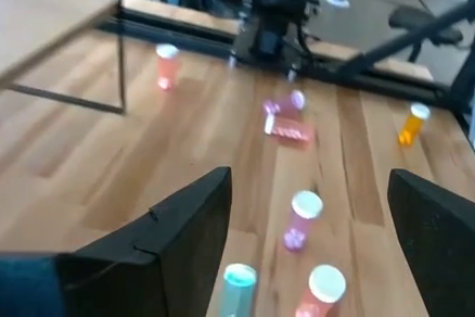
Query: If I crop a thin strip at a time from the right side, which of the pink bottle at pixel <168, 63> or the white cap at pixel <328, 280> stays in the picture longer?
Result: the pink bottle
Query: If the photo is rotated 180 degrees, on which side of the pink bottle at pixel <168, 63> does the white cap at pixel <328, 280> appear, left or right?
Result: left
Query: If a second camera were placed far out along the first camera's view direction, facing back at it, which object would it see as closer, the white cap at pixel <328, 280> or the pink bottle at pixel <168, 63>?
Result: the pink bottle
